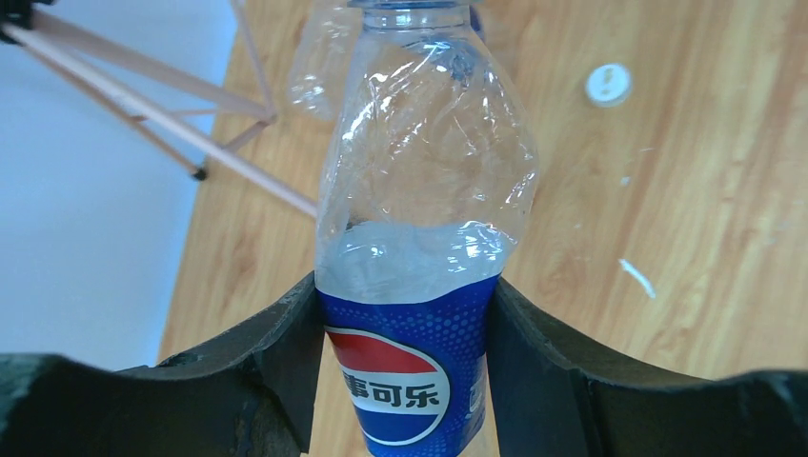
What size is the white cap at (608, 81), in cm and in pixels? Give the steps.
Actual size ≈ 3.2 cm
Edges: (608, 64), (608, 107)
Apparent size = 107 − 64 = 43 px
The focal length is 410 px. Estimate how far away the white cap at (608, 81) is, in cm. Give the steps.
Depth = focal length × actual size ÷ apparent size = 410 × 3.2 ÷ 43 = 30.5 cm
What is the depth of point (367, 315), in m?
0.116
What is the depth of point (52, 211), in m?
0.509
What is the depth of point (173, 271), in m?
0.643
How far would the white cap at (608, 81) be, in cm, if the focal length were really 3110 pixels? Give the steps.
Depth = focal length × actual size ÷ apparent size = 3110 × 3.2 ÷ 43 = 231.4 cm
